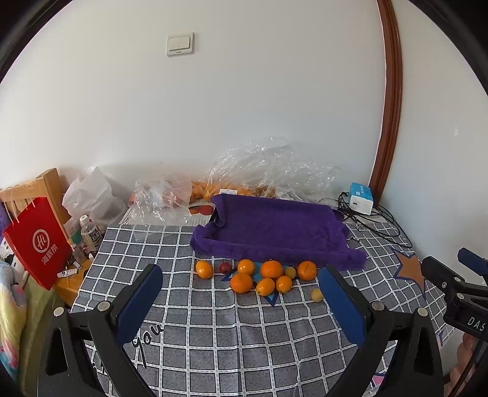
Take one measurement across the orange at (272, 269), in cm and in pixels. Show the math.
True span ≈ 4.4 cm
Edges: (260, 267), (283, 271)
Span in pixels = √((283 − 260)² + (271 − 267)²) = 23 px
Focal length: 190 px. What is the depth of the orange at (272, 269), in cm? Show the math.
Depth = focal length × true span / span in pixels = 190 × 4.4 / 23 = 36.3 cm
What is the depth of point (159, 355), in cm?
20.3
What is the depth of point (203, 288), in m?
0.325
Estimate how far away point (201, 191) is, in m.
0.594
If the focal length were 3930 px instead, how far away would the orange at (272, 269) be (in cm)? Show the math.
Depth = focal length × true span / span in pixels = 3930 × 4.4 / 23 = 751.8 cm
